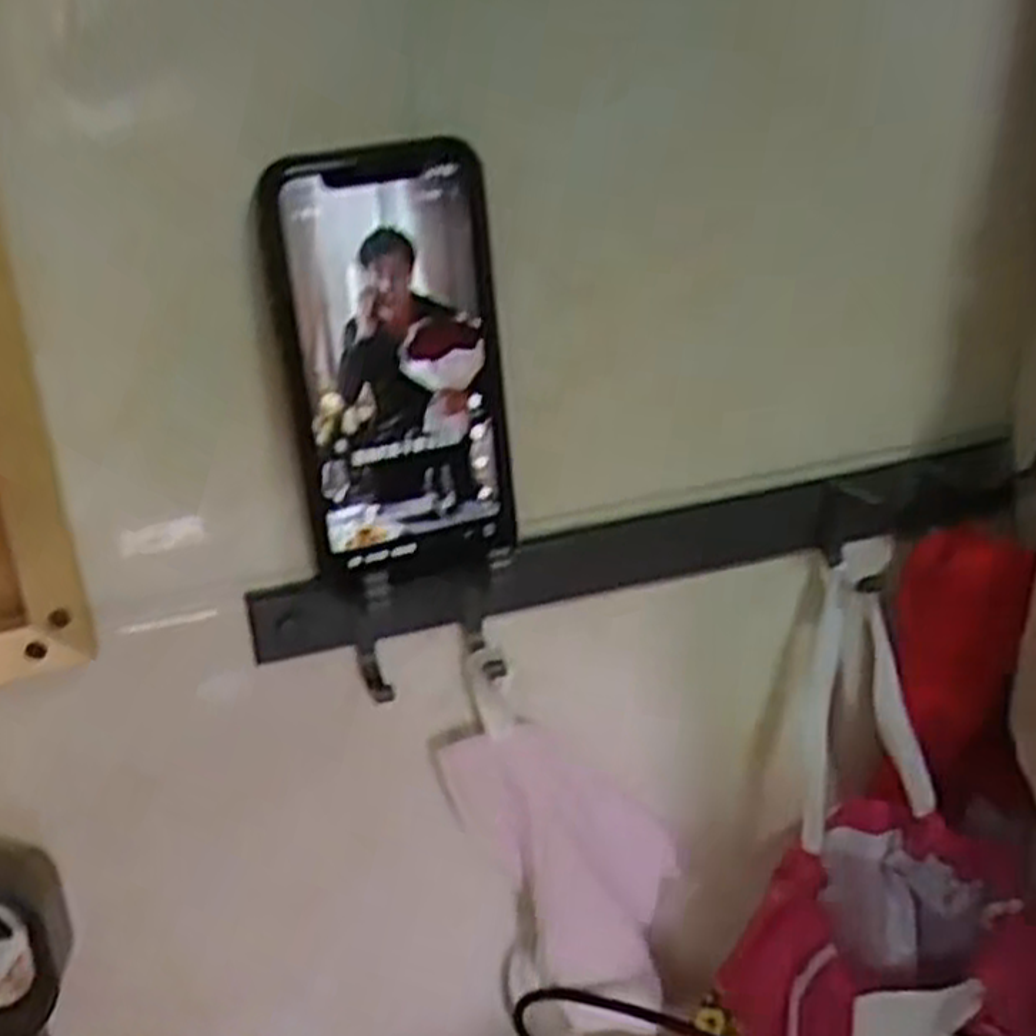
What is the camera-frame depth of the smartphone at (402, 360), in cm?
37.2
